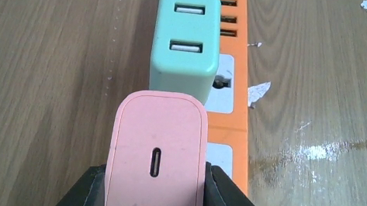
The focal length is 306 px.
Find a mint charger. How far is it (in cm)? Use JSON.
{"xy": [184, 39], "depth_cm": 11.6}
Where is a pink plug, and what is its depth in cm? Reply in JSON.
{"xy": [155, 179], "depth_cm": 8.3}
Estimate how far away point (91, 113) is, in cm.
18.3
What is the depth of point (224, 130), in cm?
14.6
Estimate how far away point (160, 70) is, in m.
0.113
